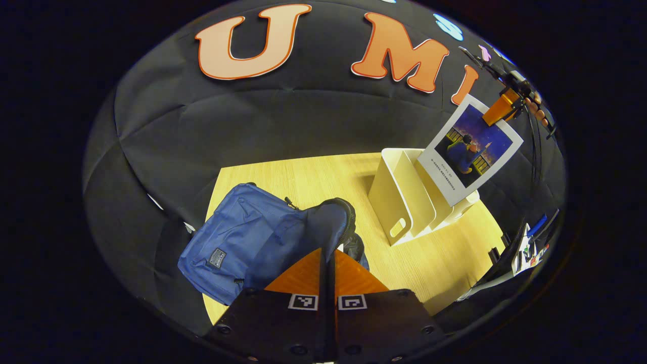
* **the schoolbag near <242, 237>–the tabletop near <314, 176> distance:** 375 mm
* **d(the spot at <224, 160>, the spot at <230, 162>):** 30 mm
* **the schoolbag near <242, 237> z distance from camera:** 312 mm
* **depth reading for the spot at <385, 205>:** 443 mm
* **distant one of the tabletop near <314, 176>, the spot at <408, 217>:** The tabletop near <314, 176>
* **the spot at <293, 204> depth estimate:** 523 mm
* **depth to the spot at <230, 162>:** 589 mm
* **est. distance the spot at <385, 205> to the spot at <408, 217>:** 105 mm
